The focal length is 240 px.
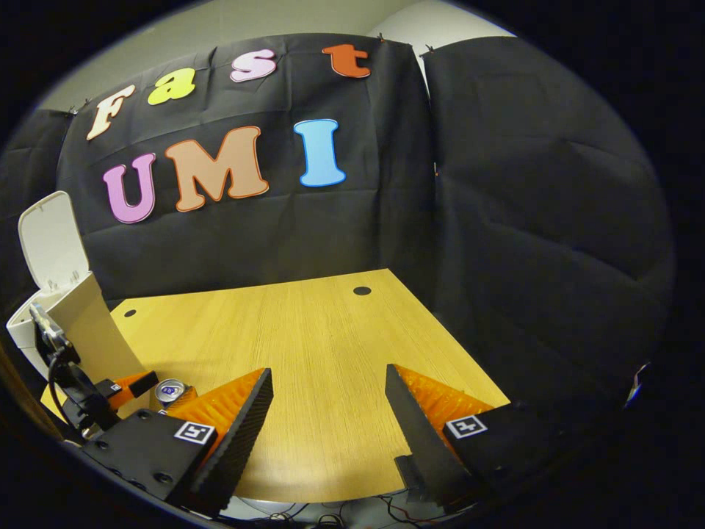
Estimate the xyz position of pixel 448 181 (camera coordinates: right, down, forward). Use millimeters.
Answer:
(350, -341, 777)

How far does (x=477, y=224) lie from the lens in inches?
27.55

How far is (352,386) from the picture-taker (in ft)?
1.175

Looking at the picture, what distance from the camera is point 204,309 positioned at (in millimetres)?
603

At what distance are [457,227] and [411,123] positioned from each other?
46.8 centimetres

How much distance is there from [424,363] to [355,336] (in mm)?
167

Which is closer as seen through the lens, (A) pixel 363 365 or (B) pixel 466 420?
(B) pixel 466 420

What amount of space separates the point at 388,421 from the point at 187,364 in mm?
415

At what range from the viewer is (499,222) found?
61.2cm

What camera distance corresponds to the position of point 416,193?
846 millimetres

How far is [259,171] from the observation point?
2.370ft

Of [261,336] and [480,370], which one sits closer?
[480,370]

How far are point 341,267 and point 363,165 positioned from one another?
42.6 centimetres

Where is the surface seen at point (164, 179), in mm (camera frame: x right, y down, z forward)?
(-659, -380, 630)

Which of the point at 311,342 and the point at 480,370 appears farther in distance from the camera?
the point at 311,342

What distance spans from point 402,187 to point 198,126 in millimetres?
796

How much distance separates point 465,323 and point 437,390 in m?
0.799

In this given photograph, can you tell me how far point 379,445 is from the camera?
238 millimetres

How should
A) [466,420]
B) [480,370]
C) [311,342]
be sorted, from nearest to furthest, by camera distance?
[466,420]
[480,370]
[311,342]

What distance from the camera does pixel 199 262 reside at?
0.749 meters

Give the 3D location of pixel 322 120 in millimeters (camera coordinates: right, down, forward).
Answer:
(-81, -590, 721)

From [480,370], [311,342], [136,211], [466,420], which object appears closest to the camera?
[466,420]

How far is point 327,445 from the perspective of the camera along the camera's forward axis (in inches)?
9.38
